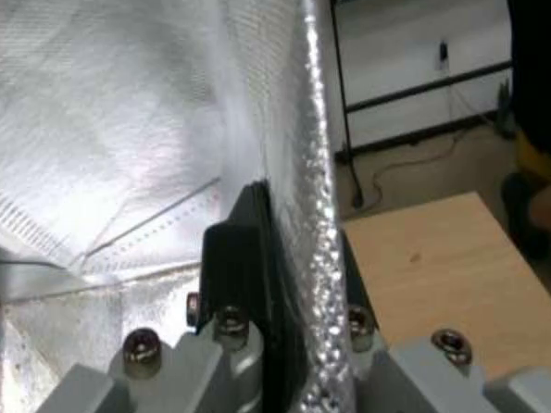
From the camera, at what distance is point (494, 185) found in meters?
2.31

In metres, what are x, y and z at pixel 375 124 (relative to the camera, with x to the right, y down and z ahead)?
(0.604, -0.379, 2.823)

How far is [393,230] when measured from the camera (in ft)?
2.33

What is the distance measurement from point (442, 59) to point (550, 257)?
123.5 centimetres

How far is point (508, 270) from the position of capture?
22.88 inches

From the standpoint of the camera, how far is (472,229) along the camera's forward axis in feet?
2.17

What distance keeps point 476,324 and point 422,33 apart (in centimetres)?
241.9

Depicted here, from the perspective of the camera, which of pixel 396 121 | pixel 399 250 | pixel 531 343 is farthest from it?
pixel 396 121

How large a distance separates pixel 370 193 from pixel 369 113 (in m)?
0.47

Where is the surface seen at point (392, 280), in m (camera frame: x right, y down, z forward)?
(0.153, 0.073, 0.618)

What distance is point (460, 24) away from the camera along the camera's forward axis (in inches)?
105.51

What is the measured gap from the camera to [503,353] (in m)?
0.49

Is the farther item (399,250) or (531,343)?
(399,250)

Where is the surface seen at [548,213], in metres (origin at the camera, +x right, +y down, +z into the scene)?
(0.877, 0.016, 1.539)

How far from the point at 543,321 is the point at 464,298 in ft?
0.27

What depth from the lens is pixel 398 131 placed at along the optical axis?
2841 mm

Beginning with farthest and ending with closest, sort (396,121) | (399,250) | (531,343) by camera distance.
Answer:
(396,121)
(399,250)
(531,343)

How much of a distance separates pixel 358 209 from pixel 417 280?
1.81 meters

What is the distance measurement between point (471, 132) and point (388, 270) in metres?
2.45

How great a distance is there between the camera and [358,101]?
276.6 cm

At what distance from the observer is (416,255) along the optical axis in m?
0.65

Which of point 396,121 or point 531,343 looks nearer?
point 531,343

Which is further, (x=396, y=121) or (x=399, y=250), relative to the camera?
(x=396, y=121)
